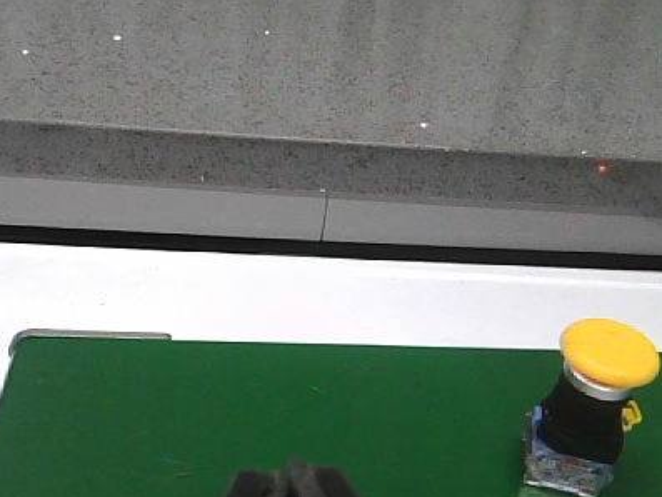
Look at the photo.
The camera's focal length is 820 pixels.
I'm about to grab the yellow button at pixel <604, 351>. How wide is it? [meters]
That'd be about 0.037 m.
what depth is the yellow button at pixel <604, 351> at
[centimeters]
Its depth is about 33.4 cm.
